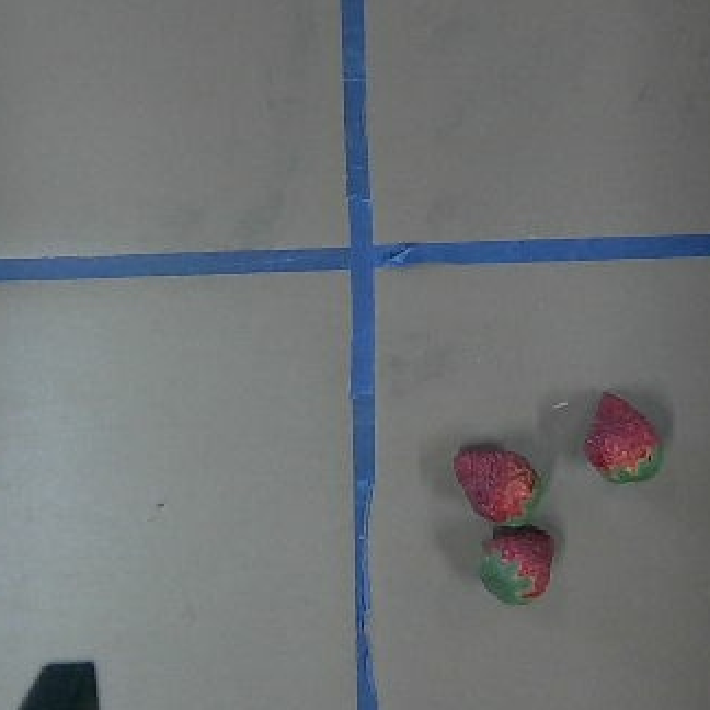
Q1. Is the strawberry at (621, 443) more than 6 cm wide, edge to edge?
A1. no

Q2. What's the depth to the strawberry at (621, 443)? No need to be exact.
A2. 43 cm, roughly.

